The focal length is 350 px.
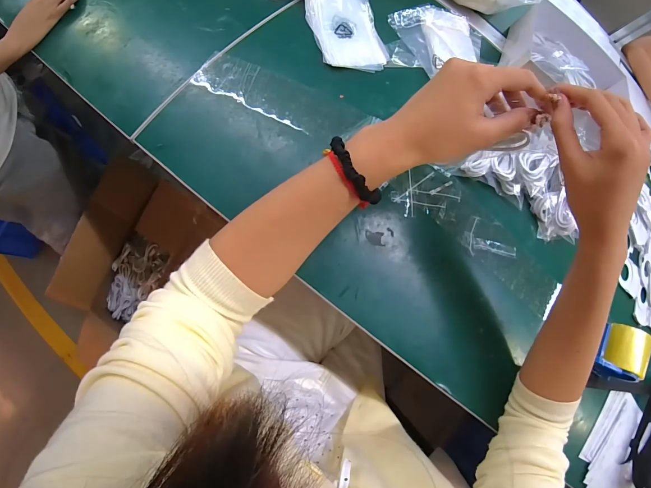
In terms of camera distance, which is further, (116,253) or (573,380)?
(116,253)

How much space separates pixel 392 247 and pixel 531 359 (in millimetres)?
187

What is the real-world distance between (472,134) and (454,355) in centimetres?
23.5

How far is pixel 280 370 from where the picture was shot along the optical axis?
0.463 m

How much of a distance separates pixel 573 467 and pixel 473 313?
0.357 metres

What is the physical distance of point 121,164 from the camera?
2.368 feet

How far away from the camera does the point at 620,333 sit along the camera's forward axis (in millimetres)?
304

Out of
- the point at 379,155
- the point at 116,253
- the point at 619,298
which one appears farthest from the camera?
the point at 116,253

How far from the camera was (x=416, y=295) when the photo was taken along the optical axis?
34.1 cm

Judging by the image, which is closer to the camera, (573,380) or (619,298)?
(573,380)

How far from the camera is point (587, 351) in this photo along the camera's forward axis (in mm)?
234

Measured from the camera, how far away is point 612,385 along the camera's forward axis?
14.28 inches

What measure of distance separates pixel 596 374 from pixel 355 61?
1.752 ft

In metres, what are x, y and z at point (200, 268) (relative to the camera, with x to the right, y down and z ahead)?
(-0.105, 0.018, 0.275)

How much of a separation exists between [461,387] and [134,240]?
0.941m

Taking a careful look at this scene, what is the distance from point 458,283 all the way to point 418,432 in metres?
0.998

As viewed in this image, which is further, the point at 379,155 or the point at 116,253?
the point at 116,253

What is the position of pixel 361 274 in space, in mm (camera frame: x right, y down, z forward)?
(35, 30, 334)

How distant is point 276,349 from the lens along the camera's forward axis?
475 mm

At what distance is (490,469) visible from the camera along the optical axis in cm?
25.5

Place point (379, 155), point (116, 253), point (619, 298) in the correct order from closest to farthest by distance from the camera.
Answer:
point (379, 155) < point (619, 298) < point (116, 253)

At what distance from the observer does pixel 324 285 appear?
1.079ft

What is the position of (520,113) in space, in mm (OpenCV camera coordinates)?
(145, -105, 219)
